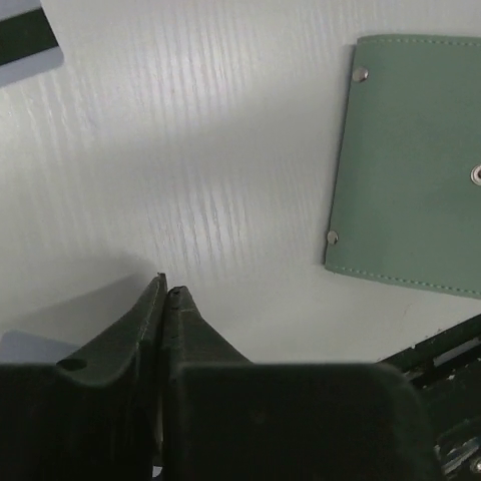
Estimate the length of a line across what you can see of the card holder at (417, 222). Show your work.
Real size ≈ 10.3 cm
Edges: (414, 287), (426, 36)
Size in the image = √((426 - 414)² + (287 - 36)²) = 251 px
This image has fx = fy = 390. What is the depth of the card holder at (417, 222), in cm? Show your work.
Distance from the camera = focal length × real size / size in the image = 390 × 10.3 / 251 = 16.0 cm
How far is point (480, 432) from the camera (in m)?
0.26
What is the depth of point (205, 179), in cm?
15.9
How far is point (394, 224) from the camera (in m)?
0.17
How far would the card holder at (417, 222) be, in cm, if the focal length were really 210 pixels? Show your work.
Distance from the camera = focal length × real size / size in the image = 210 × 10.3 / 251 = 8.6 cm
